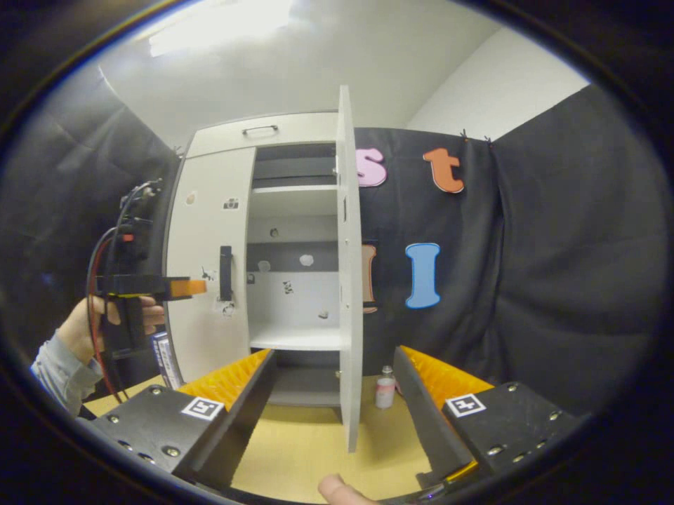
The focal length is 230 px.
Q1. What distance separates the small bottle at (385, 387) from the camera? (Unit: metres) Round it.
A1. about 0.67 metres

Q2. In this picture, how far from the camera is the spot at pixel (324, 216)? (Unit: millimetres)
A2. about 890 millimetres

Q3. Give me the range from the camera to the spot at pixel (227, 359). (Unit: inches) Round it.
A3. about 20 inches

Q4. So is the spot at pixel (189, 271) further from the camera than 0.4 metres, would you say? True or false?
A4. true

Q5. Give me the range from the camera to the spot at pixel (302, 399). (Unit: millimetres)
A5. about 576 millimetres

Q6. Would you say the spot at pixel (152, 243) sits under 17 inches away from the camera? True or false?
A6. false

